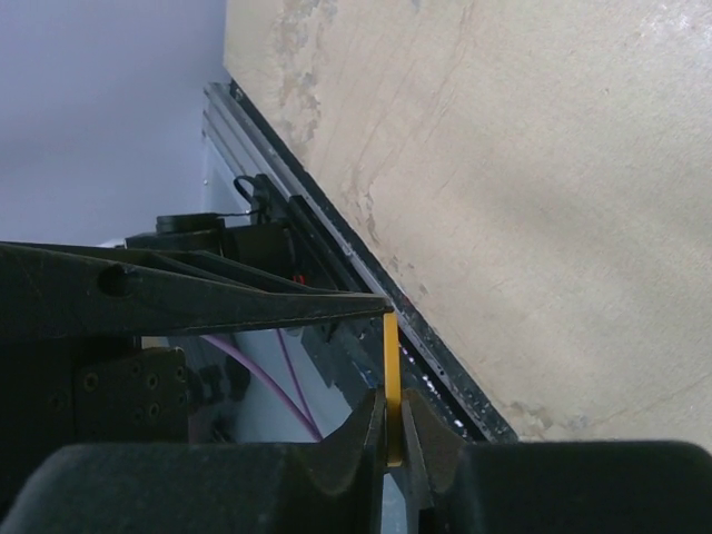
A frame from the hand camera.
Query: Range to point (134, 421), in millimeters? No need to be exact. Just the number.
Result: 158
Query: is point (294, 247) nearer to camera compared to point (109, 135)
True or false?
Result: True.
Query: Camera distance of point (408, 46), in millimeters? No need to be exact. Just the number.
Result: 310
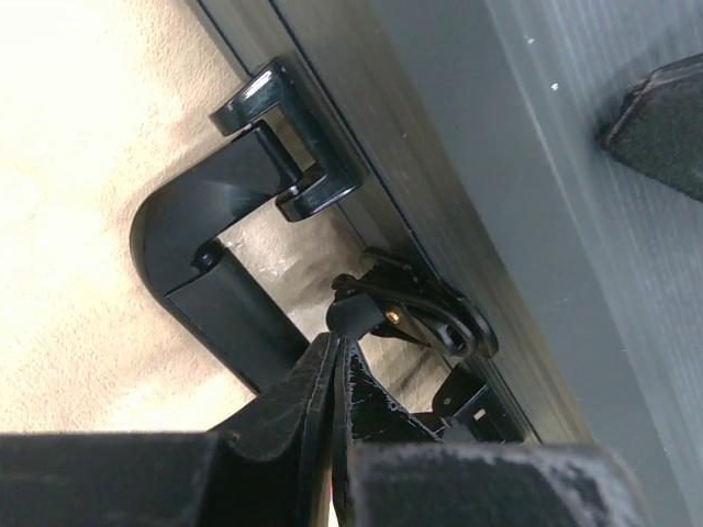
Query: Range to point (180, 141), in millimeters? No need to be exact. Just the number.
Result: 145
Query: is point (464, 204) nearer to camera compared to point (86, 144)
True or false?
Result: True.
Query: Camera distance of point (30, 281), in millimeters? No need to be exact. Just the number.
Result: 135
